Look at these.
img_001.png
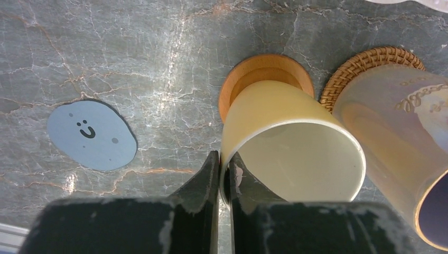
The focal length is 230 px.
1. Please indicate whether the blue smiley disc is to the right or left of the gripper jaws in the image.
left
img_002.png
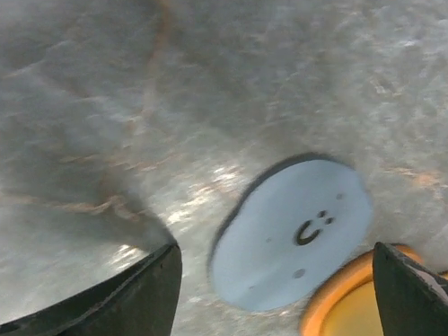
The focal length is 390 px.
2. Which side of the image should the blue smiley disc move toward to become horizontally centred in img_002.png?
left
